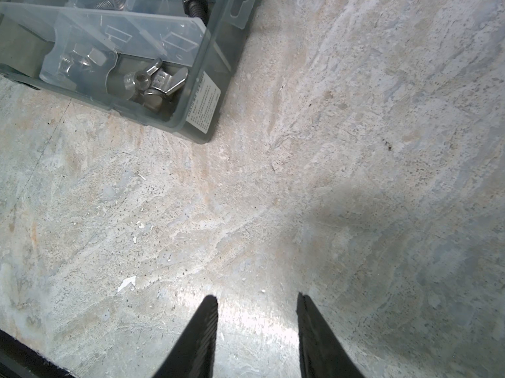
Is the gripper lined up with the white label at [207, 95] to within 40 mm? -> No.
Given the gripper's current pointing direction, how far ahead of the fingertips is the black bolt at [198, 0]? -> Around 18 cm to go.
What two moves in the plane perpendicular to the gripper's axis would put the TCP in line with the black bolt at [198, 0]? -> Move the gripper 5 cm to the left and 13 cm up.
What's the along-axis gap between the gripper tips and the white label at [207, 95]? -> 11 cm from the fingertips.
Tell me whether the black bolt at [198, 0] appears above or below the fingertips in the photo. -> The black bolt at [198, 0] appears above the fingertips in the photo.
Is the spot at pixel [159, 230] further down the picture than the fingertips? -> No.
